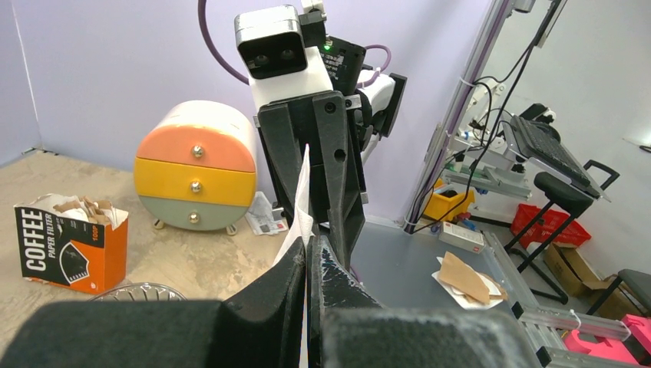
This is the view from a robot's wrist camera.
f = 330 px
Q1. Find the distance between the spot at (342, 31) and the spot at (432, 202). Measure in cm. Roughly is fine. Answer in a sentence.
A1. Measured in 3D, the distance from the spot at (342, 31) to the spot at (432, 202) is 51 centimeters.

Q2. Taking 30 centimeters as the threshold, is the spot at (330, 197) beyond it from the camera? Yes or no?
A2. No

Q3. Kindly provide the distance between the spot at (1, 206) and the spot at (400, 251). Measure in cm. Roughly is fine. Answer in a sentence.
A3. Measured in 3D, the distance from the spot at (1, 206) to the spot at (400, 251) is 86 centimeters.

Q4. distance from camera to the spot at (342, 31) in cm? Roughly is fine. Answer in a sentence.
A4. Measured from the camera, the spot at (342, 31) is 72 centimeters away.

